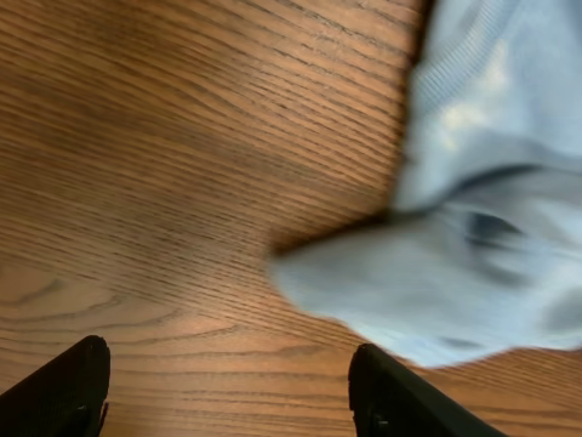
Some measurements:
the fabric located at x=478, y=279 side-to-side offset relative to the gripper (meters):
right by 0.130
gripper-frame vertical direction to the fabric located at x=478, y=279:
down
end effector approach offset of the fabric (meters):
0.101
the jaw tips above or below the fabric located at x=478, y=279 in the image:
below
